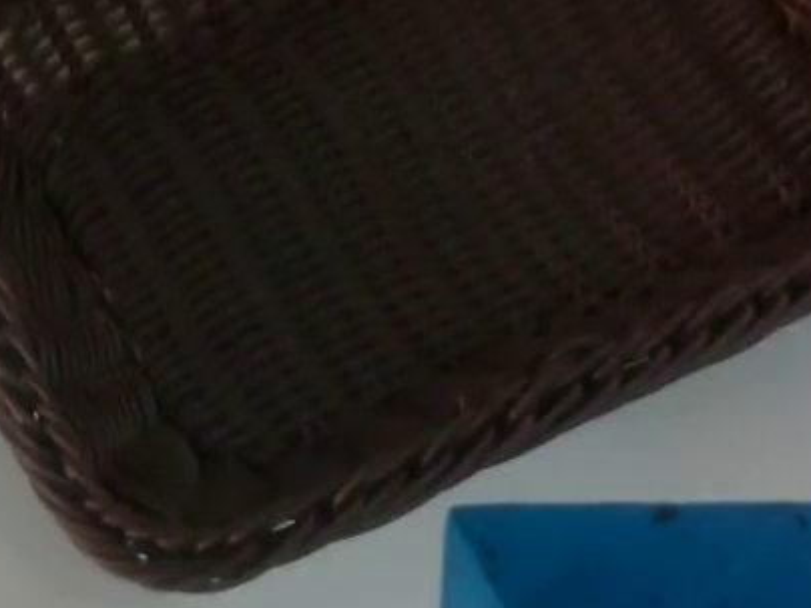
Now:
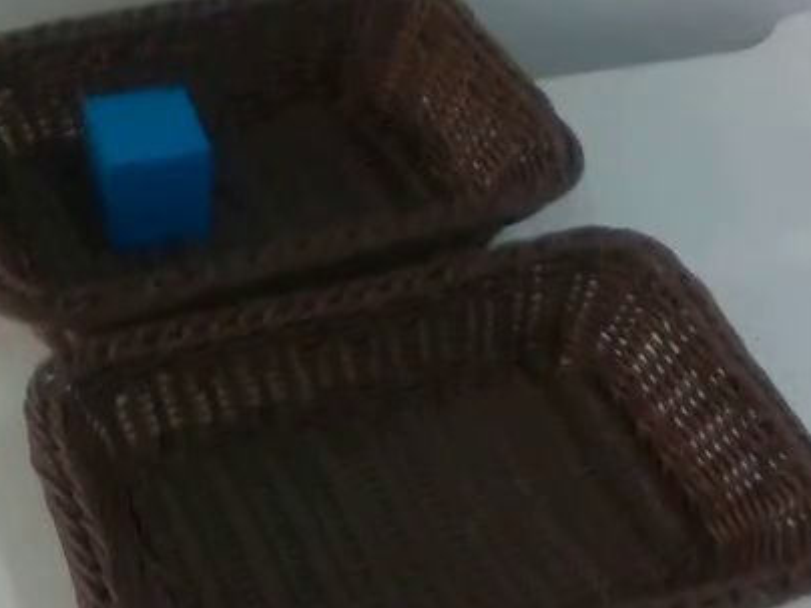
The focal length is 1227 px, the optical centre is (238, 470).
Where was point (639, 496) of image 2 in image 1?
[759, 78]
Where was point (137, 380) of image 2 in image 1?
[18, 3]
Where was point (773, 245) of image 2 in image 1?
out of view
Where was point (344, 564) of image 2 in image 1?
[353, 242]
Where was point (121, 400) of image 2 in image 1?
[1, 38]
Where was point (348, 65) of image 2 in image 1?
out of view
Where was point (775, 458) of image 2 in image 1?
out of view
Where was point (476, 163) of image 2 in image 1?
out of view
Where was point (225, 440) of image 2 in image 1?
[165, 74]
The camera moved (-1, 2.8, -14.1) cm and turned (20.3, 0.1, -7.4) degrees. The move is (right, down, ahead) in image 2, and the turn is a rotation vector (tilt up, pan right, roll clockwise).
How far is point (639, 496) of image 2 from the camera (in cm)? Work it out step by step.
Same point in image 1: (759, 78)
Lens distortion: small
With the camera's turn undone = (759, 78) rotated by (-20.3, -0.1, 7.4) degrees = (754, 591)
Disparity in x = 754 - 639 = 115 px
Pixels from centre = 754 - 238 = 516 px
Depth = (focal length * move right - pixels from centre * move ahead) / disparity = (1227 * (-1) - 516 * (-14.1)) / 115 = (-1227 - (-7275.6)) / 115 = 6048.6 / 115 = 52.6 cm
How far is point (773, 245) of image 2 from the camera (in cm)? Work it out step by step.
Same point in image 1: out of view, so can't triangulate
Depth ~ 65.0 cm
